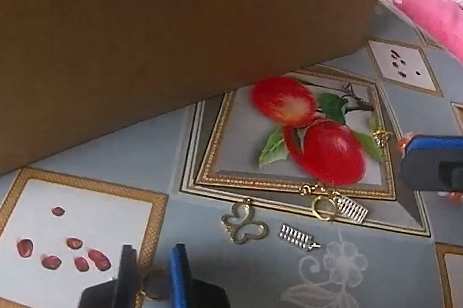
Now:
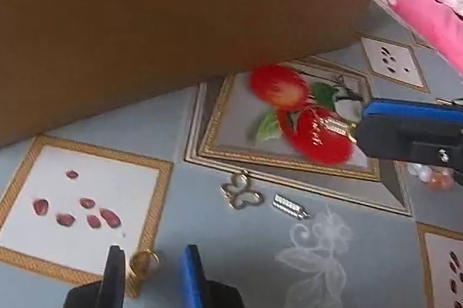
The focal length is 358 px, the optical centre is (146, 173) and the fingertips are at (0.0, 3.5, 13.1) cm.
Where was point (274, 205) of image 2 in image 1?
[280, 236]
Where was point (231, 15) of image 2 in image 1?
[228, 25]
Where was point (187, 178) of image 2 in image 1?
[183, 210]
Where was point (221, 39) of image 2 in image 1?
[218, 52]
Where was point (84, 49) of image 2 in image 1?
[64, 72]
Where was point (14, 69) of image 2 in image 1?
out of view
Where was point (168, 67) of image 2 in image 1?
[161, 86]
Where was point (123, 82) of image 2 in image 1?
[111, 106]
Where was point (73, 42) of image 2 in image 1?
[51, 65]
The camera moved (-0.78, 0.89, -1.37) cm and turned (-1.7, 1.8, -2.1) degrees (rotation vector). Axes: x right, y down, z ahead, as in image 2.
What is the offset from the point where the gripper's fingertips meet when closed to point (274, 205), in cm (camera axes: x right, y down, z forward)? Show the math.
Same point in image 1: (280, 236)
Lens distortion: too large to triangulate
Depth by eye: about 15.0 cm
Right of the camera: about 5.6 cm
Down from the camera: about 1.4 cm
From the fingertips = (right, down, depth) - fingertips = (5.6, 1.4, 15.0) - (0.0, 3.5, 13.1) = (5.6, -2.1, 1.9) cm
Between the fingers? no
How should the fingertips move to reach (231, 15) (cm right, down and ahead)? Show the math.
Same point in image 1: (228, 25)
Lens distortion: too large to triangulate
Depth by eye: about 16.1 cm
Right of the camera: about 4.2 cm
Down from the camera: about -7.8 cm
From the fingertips = (right, down, depth) - fingertips = (4.2, -7.8, 16.1) - (0.0, 3.5, 13.1) = (4.2, -11.3, 3.0) cm
Between the fingers? no
